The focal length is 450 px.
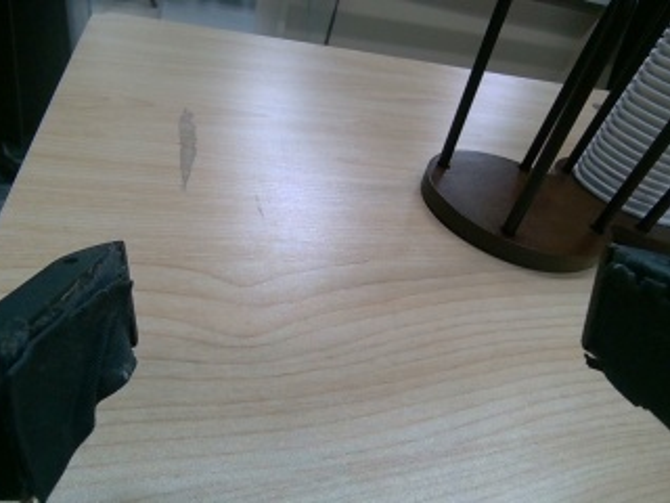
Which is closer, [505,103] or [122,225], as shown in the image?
[122,225]

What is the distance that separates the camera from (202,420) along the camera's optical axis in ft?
0.42

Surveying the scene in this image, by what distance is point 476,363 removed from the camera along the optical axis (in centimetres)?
17.1

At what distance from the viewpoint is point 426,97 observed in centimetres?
41.0

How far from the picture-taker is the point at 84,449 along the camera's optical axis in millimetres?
112

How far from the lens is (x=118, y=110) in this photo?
0.26m

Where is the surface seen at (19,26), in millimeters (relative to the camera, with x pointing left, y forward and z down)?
(747, 1024, -534)

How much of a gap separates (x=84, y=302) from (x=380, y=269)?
0.15m

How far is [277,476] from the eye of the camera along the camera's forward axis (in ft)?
0.39

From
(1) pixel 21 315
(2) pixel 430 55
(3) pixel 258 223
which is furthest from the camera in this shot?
(2) pixel 430 55

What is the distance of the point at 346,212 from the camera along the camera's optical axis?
230mm

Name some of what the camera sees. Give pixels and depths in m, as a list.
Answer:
- grey scuff (187, 147): 0.242 m

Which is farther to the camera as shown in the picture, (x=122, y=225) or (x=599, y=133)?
(x=599, y=133)

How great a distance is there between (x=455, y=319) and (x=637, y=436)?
0.07 metres

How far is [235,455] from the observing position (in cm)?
12.2

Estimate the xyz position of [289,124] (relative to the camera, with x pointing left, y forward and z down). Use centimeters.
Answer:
(3.0, 29.6, -8.3)

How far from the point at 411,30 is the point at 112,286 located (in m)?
1.66

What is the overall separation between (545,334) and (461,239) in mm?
63
